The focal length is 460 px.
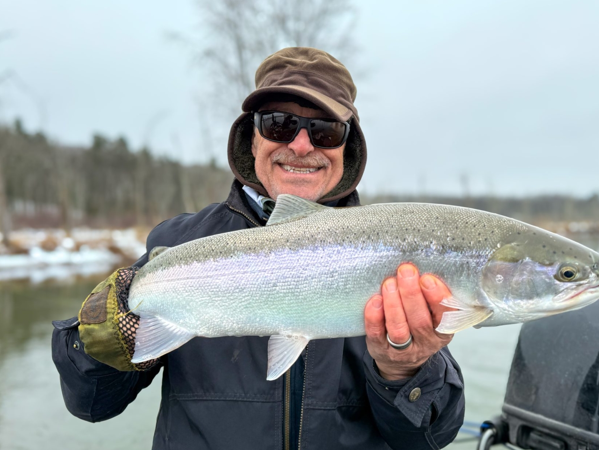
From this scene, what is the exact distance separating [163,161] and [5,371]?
6256 centimetres

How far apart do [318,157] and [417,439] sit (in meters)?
1.62

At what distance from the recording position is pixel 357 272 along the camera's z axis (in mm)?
2078

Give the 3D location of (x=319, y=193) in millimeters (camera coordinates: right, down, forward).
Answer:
(122, -189, 2810)

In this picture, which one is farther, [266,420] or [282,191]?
[282,191]

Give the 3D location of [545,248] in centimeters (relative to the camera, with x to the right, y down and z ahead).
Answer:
(113, 11, 208)

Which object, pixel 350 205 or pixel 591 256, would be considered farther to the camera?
pixel 350 205

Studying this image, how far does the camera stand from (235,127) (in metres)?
3.07

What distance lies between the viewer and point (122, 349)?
2.17 metres

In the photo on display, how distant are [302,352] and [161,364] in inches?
31.1

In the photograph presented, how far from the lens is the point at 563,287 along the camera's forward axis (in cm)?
203

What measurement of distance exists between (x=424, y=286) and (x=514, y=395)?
4.49 ft

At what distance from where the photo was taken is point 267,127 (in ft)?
9.28

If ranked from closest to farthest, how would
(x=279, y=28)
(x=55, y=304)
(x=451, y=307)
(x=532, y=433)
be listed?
(x=451, y=307), (x=532, y=433), (x=55, y=304), (x=279, y=28)

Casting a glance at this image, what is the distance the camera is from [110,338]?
2.14 metres

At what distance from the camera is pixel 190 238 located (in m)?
2.71

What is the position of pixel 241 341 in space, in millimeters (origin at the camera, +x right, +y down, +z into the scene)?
(-296, 592, 2369)

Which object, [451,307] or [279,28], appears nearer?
[451,307]

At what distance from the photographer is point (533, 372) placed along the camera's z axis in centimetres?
274

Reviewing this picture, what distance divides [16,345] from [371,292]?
29.0 feet

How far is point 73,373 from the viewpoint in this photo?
224cm

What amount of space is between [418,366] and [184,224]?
5.09 ft

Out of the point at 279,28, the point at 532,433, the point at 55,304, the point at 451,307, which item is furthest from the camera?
the point at 279,28
